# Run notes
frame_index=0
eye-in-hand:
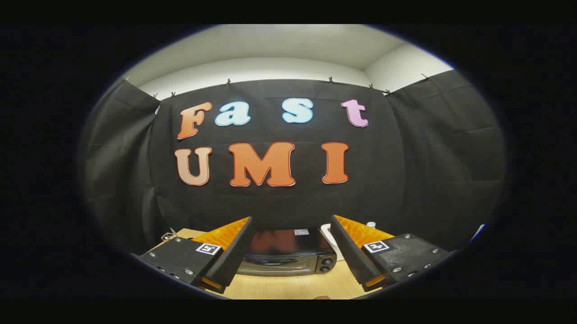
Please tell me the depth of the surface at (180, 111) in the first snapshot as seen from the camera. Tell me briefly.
Its depth is about 30.8 inches.
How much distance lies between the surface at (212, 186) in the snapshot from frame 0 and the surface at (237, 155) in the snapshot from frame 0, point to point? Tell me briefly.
Straight line: 10.8 inches.
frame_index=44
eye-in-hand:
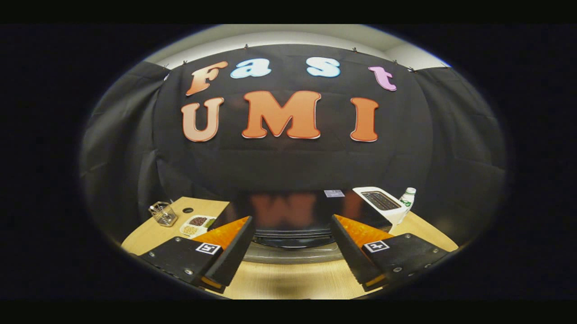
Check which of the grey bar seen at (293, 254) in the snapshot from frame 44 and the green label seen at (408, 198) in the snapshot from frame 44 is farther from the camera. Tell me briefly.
It's the green label.
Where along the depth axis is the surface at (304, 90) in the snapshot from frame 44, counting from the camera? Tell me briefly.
That's 25.1 inches.
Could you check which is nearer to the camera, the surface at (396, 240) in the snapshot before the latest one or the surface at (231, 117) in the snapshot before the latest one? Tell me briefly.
The surface at (396, 240) in the snapshot before the latest one sits closer.
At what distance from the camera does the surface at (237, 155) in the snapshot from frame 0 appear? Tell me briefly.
That's 32.0 inches.
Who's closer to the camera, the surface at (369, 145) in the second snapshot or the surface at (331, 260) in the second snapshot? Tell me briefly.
It's the surface at (331, 260) in the second snapshot.
